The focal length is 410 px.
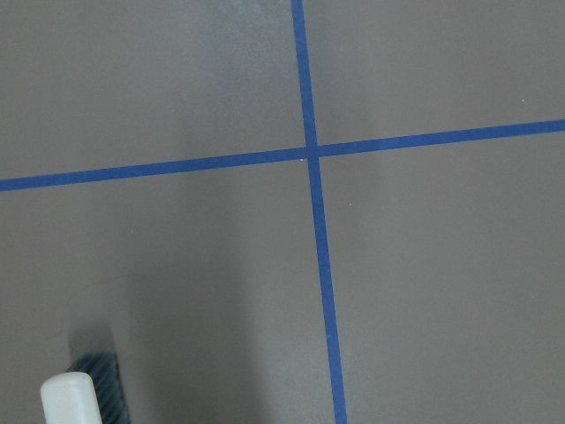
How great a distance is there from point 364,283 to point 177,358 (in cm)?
17.0

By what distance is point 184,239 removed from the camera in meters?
0.35

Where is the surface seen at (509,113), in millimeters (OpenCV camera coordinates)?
(193, -83, 349)

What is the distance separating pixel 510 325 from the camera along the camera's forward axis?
0.34m

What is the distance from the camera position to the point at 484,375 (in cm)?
34.3

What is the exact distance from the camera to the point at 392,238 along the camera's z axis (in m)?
0.35

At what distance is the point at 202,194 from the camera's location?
34.9cm

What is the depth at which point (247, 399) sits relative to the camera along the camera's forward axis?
0.34m

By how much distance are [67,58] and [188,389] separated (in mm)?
302

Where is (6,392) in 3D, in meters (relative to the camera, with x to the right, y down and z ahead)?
(-0.236, 0.155, 0.345)

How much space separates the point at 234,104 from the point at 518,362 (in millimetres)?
325

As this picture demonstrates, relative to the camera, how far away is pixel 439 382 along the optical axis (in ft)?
1.12

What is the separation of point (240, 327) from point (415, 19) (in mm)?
303

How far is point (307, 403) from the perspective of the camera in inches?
13.50

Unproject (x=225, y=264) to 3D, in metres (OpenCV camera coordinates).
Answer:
(-0.049, 0.046, 0.347)

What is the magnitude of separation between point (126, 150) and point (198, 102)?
7.4 cm

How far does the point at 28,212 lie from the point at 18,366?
0.13 metres

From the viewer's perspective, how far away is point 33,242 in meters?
0.35
